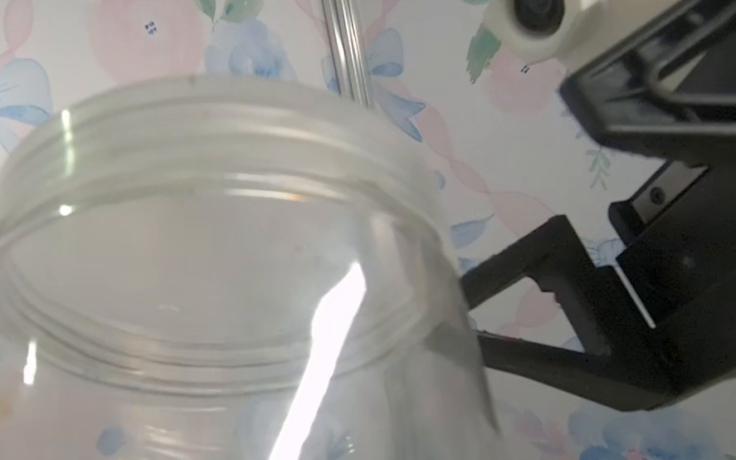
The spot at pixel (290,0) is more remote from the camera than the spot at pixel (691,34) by 621mm.
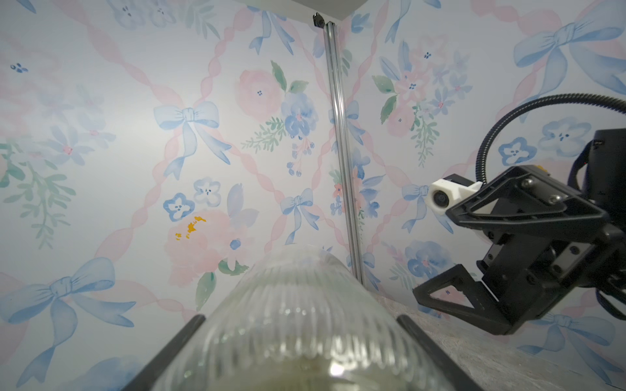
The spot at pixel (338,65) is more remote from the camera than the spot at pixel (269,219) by 114mm.
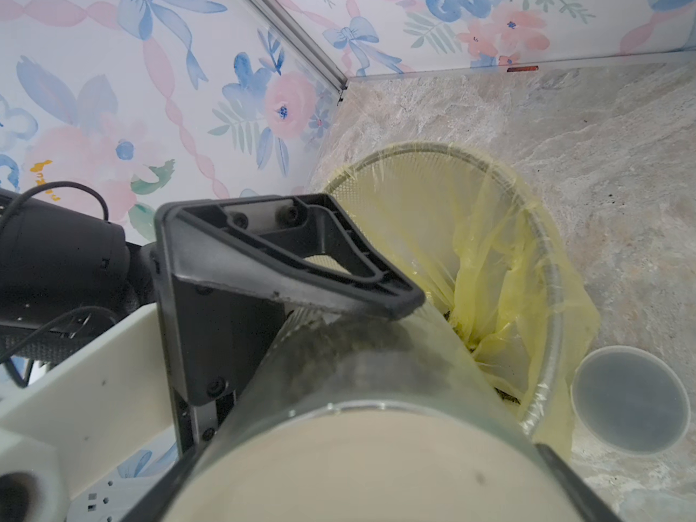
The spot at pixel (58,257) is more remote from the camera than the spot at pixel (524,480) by 115mm.
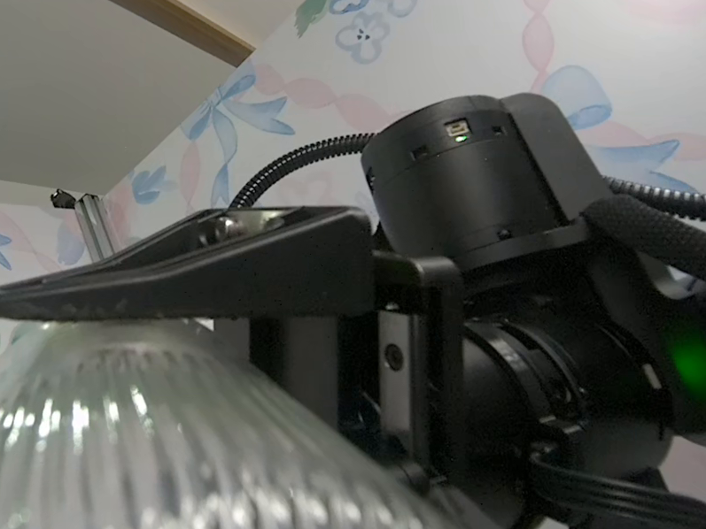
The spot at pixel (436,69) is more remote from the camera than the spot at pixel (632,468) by 497mm.
